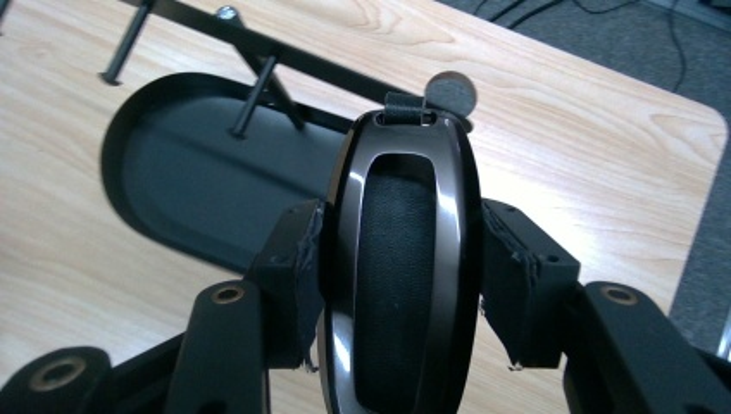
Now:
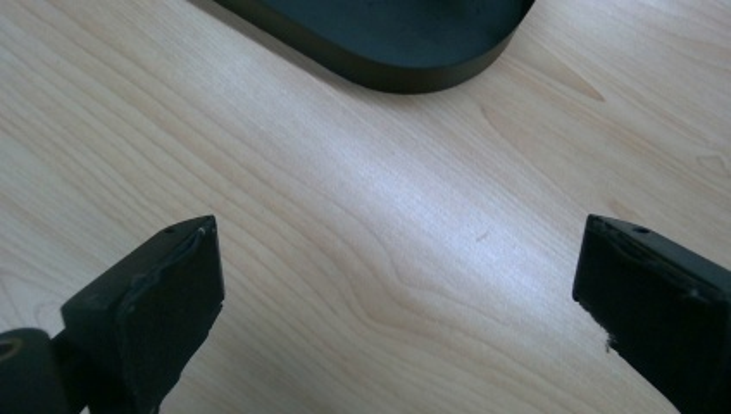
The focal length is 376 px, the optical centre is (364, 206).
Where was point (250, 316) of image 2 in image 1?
out of view
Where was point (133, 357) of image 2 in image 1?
on the gripper
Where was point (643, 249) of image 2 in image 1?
on the gripper
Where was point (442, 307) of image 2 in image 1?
out of view
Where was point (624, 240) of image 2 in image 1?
on the gripper
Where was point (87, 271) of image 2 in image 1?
out of view
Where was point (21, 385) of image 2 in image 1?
on the gripper
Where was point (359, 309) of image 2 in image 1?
out of view
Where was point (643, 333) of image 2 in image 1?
on the gripper
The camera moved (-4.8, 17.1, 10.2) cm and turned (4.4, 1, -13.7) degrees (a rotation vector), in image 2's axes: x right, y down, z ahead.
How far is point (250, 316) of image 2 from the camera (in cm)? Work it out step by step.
In image 1: out of view, so can't triangulate
Depth by eye ≈ 19.6 cm
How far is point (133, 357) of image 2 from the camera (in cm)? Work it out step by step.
In image 1: it moves with the camera, so can't triangulate
Depth by eye ≈ 6.0 cm
